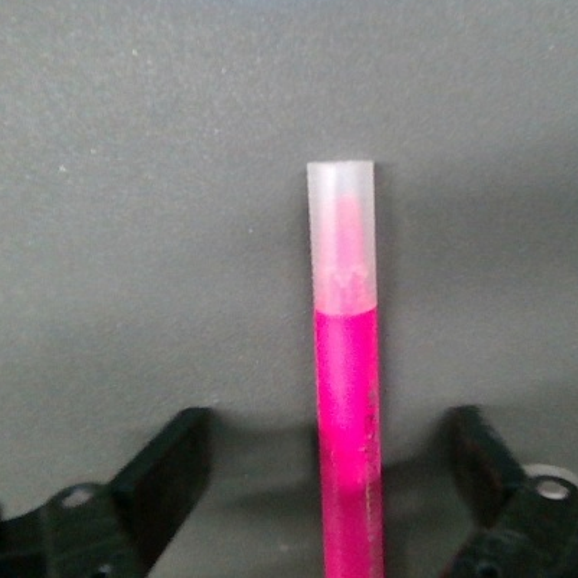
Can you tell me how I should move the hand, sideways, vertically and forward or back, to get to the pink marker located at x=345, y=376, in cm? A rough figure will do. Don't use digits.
right by one centimetre, up by three centimetres, back by three centimetres
